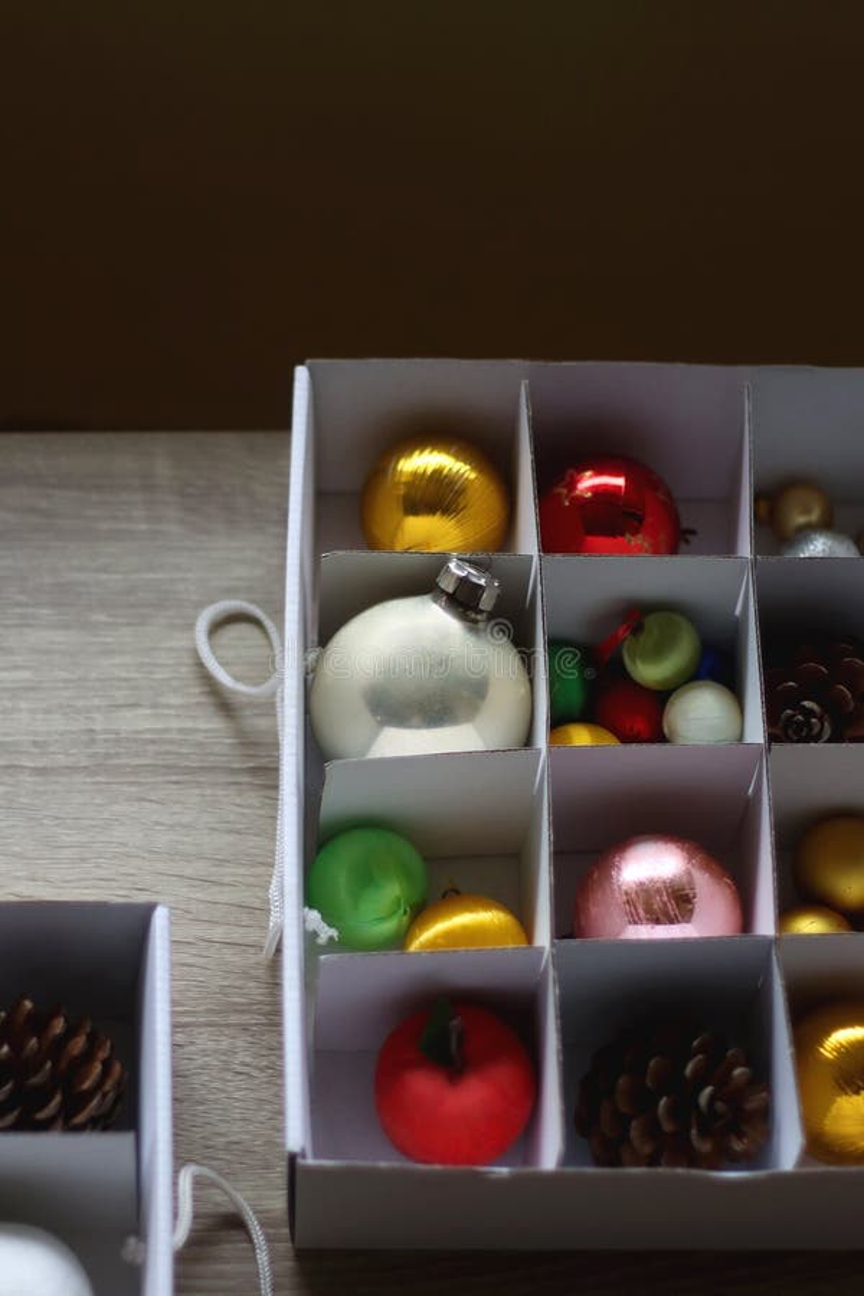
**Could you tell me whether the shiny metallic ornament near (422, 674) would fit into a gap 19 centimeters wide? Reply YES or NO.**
YES

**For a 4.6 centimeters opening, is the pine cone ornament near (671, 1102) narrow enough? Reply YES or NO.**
NO

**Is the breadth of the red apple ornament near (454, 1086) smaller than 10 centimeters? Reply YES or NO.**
YES

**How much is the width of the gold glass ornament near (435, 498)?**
5.6 centimeters

